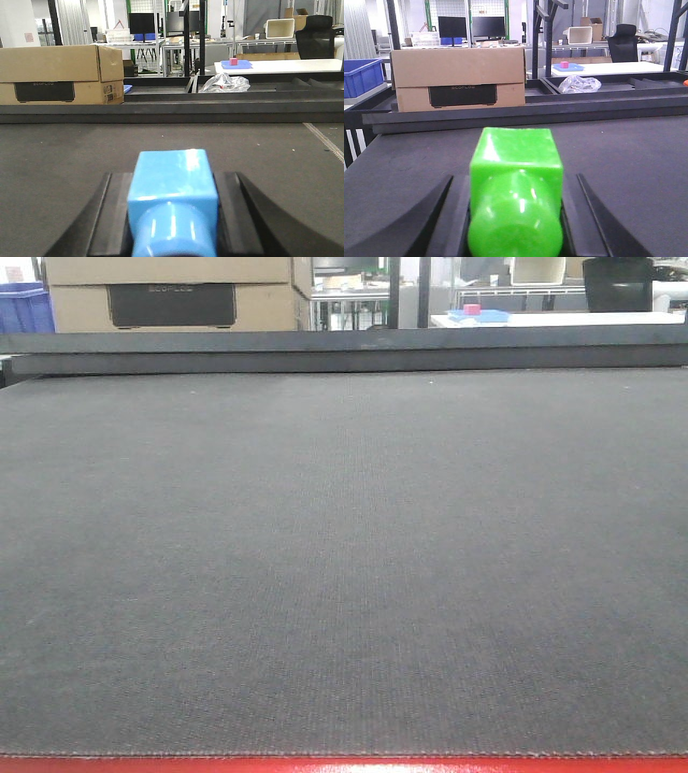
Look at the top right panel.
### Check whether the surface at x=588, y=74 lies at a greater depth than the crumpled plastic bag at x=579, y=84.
Yep

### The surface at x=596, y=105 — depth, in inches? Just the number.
39.6

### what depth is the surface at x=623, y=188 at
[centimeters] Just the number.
62.3

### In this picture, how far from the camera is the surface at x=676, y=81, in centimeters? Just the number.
188.6

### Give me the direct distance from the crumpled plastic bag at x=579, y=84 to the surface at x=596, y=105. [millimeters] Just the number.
737

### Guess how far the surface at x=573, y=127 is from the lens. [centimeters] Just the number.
97.7

